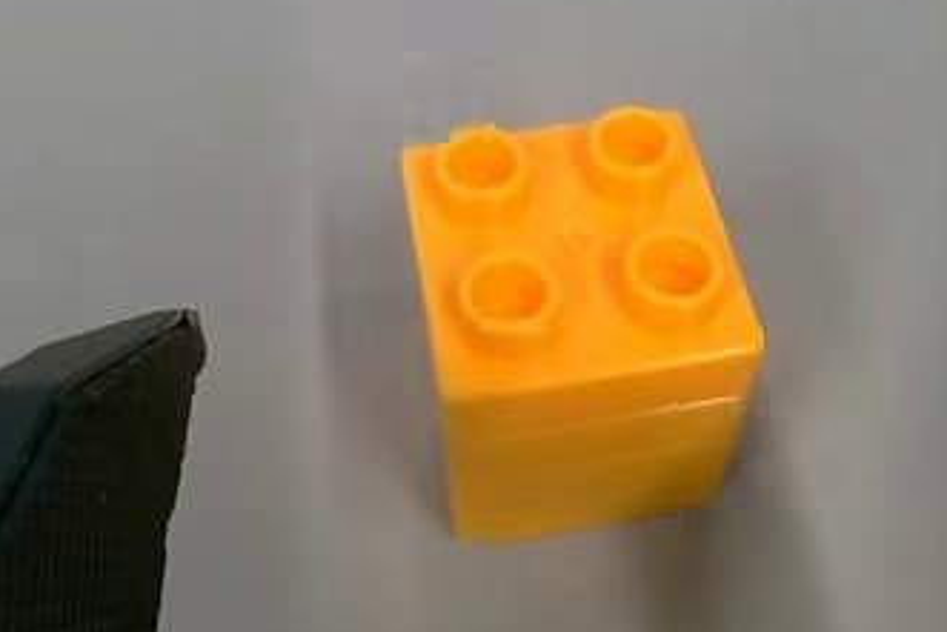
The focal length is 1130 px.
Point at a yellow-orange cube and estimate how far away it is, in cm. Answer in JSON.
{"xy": [593, 324], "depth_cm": 11.2}
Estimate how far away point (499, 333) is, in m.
0.109
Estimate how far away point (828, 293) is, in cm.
15.0
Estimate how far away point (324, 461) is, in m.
0.137
